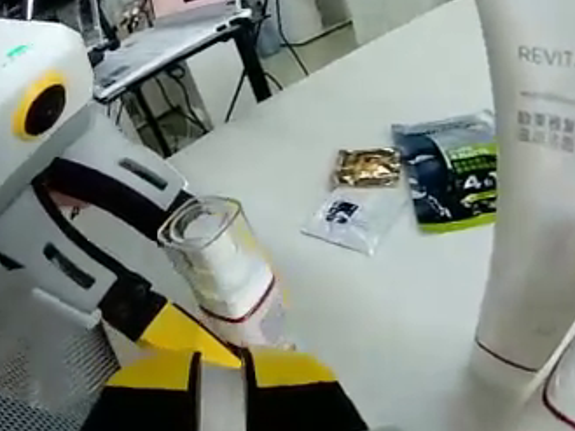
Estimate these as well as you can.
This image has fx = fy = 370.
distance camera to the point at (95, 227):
15.1 inches
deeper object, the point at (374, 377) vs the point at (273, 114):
the point at (273, 114)
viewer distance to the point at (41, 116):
4.2 inches
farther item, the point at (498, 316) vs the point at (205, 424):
the point at (205, 424)
